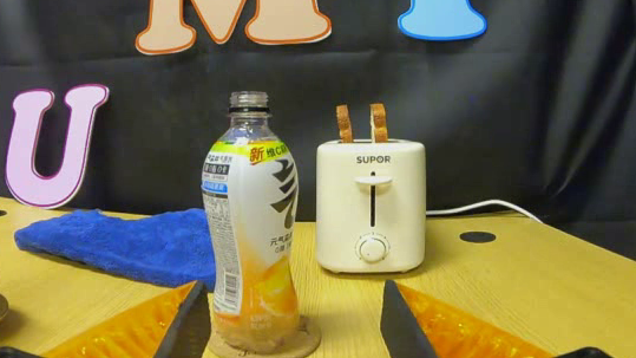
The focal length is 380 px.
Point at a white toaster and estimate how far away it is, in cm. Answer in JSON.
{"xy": [368, 174], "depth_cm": 40.0}
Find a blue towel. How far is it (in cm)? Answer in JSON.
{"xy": [153, 251], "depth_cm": 40.4}
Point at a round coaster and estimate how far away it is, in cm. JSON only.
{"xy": [300, 345], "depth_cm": 25.2}
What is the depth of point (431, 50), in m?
0.653
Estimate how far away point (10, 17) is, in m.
0.775
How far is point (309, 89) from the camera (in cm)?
68.6
